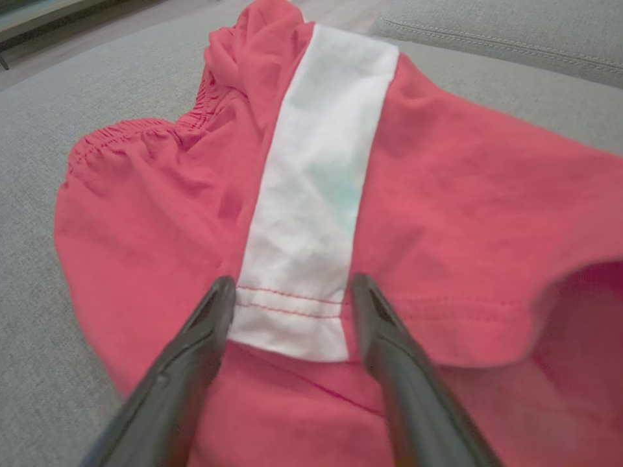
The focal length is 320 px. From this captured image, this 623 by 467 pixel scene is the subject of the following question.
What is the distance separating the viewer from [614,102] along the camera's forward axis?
0.21 meters

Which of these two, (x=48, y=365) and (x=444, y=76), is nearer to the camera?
(x=48, y=365)

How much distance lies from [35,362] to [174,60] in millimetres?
280

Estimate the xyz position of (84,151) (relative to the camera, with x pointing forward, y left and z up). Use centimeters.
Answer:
(14.5, 10.7, 3.9)

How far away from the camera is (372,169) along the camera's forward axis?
11.5cm

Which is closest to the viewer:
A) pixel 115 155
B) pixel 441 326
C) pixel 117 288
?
pixel 441 326

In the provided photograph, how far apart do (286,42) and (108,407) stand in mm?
178

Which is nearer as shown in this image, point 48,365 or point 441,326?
point 441,326

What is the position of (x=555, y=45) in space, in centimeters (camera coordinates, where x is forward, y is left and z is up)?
(37.3, -26.6, 20.6)

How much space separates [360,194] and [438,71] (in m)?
0.19

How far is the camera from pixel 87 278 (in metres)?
0.11

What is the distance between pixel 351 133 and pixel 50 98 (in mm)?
305

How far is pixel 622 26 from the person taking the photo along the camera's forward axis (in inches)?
14.09

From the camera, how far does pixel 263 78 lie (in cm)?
14.9

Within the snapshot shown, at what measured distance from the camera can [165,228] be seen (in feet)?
0.42

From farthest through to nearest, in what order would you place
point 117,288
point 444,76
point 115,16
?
point 115,16
point 444,76
point 117,288

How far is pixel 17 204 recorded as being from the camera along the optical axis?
0.18m

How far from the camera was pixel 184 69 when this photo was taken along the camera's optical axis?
28.1 centimetres

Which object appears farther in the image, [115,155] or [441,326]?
[115,155]

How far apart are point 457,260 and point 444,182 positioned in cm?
2.8

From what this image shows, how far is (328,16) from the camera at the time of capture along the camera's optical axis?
1.49 metres

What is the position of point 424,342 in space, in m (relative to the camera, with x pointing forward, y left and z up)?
(0.092, -0.033, -0.032)

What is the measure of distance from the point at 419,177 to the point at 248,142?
78 mm
